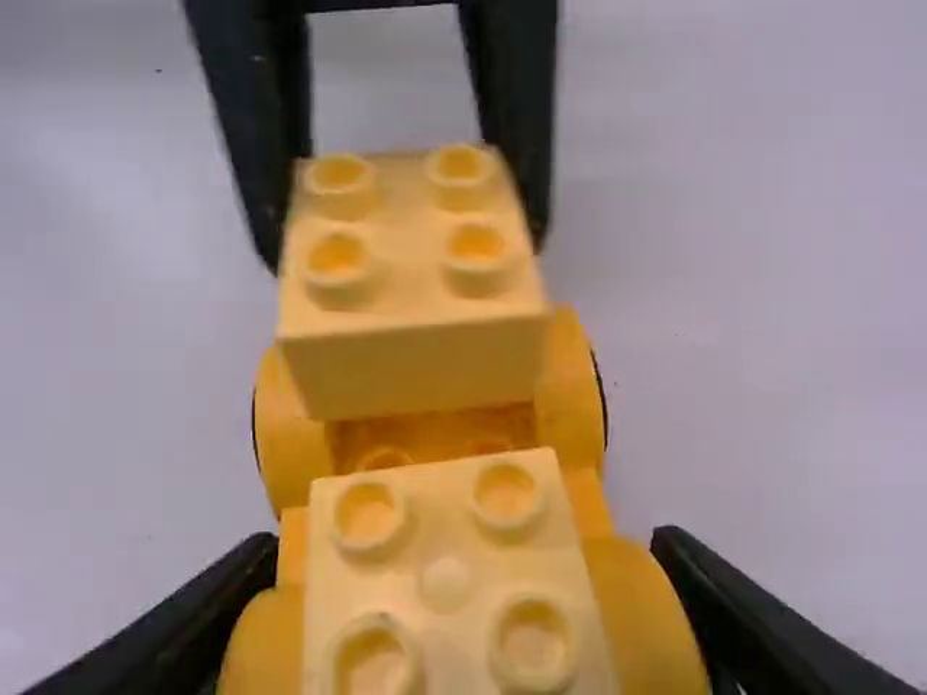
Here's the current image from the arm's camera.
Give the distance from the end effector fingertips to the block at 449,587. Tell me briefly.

Around 1.3 inches, I'd say.

